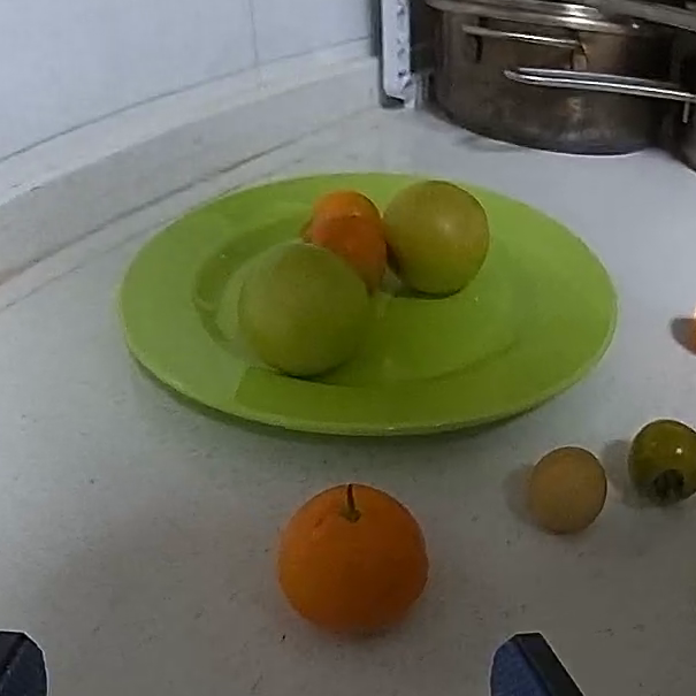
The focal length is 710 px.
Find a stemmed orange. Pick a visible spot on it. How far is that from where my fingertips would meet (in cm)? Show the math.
Where the fingertips would meet: pixel (267, 639), depth ≈ 13.1 cm
Stemmed orange: pixel (352, 559), depth ≈ 17.5 cm
Forward = object depth − fingertip depth = 17.5 − 13.1 = 4.4 cm
Right of the fingertips ≈ 2.1 cm
Down from the fingertips ≈ -0.9 cm
Total distance = √(forward² + right² + down²) = √(4.4² + 2.1² + (-0.9)²) = 5.0 cm
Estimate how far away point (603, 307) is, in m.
0.27
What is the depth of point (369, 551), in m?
0.18
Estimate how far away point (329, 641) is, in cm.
19.3
